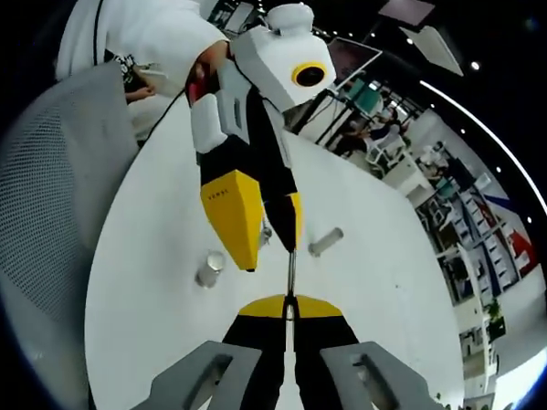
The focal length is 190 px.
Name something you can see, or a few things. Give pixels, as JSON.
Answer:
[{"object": "cotter pin", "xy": [290, 275]}]

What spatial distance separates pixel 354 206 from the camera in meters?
0.50

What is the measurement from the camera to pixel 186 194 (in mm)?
267

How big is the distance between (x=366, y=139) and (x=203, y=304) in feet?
7.93

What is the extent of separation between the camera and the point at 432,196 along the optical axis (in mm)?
2839

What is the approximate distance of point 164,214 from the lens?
230mm

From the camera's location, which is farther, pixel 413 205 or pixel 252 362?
pixel 413 205

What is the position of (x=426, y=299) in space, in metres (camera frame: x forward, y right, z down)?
(0.424, 0.498, 0.308)

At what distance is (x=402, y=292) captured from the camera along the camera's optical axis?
37.8 cm

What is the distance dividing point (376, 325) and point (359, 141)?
7.469 feet

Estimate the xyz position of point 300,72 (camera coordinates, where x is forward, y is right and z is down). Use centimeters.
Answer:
(11.5, 1.9, -9.6)

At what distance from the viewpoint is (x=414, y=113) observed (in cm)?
395.5

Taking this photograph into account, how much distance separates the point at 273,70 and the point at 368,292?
388 millimetres

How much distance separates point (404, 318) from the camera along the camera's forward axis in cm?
32.6

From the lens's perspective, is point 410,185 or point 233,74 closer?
point 233,74

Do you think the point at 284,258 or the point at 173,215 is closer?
the point at 173,215

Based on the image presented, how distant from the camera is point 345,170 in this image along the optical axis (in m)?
0.62
